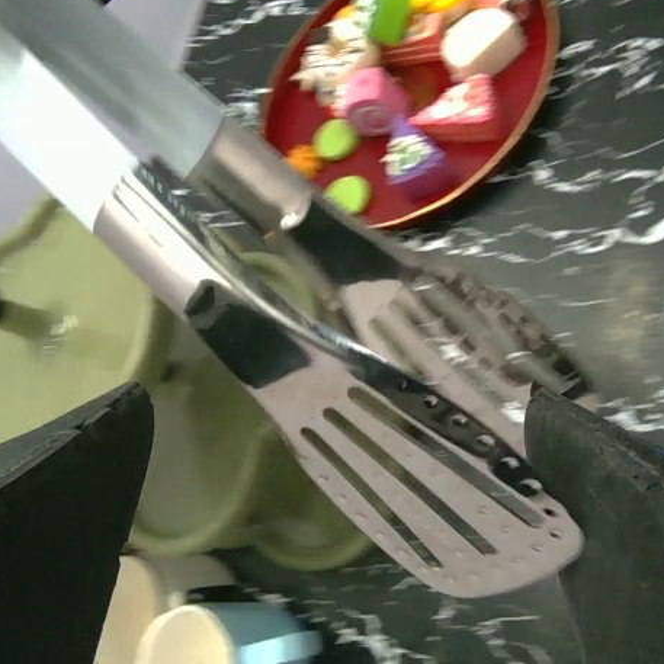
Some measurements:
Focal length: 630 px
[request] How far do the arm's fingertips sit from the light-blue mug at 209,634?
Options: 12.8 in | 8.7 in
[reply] 12.8 in
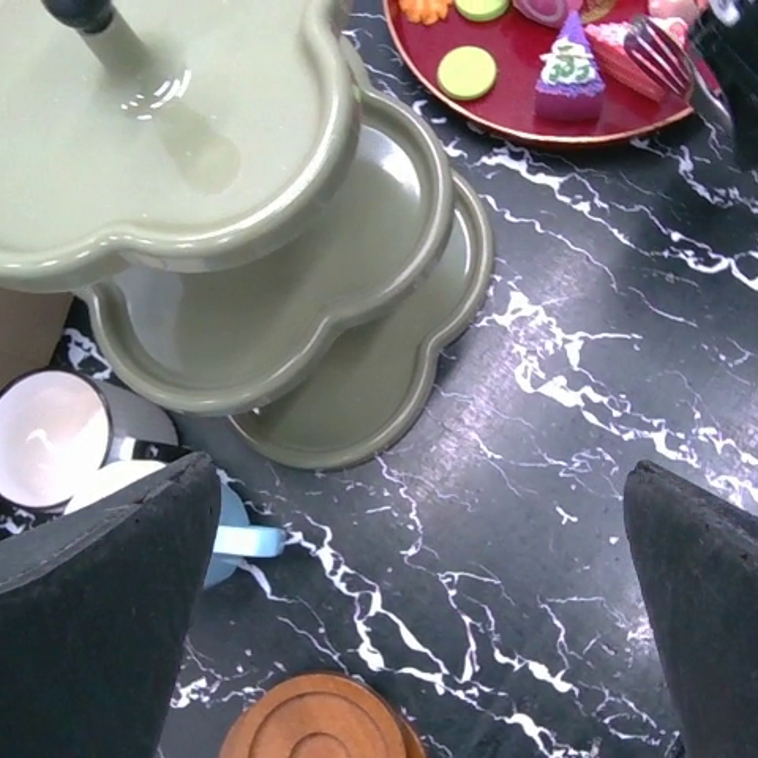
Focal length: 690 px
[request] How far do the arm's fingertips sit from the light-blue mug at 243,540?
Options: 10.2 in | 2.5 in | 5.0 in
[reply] 10.2 in
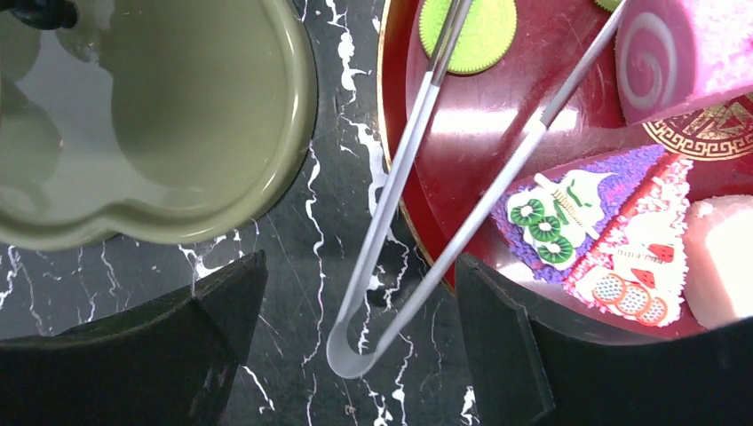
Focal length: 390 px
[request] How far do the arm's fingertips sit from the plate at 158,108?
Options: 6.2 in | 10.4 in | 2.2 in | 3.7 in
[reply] 6.2 in
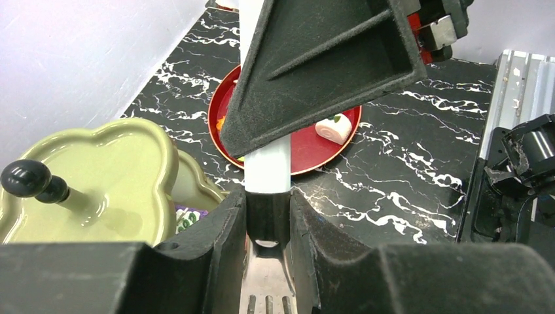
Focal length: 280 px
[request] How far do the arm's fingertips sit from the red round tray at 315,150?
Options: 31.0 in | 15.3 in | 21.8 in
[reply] 15.3 in
